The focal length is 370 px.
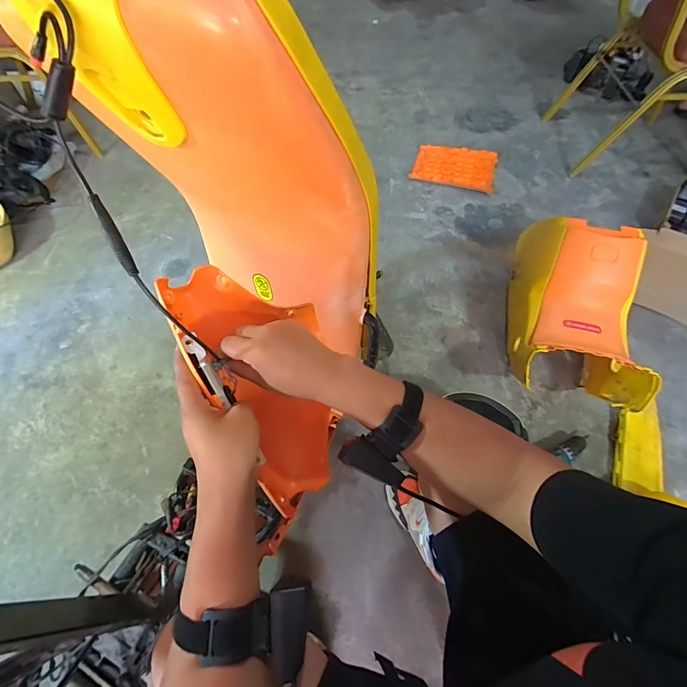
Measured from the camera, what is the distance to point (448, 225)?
137.7cm

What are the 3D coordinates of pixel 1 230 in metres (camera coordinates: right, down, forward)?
(-1.134, -0.376, 1.234)

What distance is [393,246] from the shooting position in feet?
4.36

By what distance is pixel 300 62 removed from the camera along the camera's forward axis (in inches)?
11.38

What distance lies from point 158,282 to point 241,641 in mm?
344

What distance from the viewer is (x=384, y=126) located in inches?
68.19

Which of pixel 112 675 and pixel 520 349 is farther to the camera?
pixel 520 349

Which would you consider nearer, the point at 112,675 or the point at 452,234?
the point at 112,675

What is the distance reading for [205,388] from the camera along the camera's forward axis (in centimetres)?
37.6

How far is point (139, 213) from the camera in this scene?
1.42 m

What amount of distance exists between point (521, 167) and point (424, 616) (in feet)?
5.46

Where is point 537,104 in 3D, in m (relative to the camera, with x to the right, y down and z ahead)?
(0.943, -1.163, 1.806)

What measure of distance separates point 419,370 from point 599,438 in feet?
1.55

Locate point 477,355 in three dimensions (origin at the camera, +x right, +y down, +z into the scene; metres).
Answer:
(0.388, 0.035, 1.074)

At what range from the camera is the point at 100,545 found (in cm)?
81.6

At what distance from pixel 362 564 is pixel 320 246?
2.272 ft

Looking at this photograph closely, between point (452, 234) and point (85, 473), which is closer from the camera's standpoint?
point (85, 473)

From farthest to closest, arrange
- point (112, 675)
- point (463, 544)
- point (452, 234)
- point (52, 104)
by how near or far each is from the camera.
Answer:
point (452, 234) → point (112, 675) → point (463, 544) → point (52, 104)

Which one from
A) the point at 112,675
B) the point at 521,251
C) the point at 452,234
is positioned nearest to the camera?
the point at 112,675

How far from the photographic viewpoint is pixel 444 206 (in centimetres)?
141.9

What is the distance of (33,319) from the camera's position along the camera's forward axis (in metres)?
1.14

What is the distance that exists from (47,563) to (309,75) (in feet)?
3.46

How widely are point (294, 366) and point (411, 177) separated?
1.39 metres
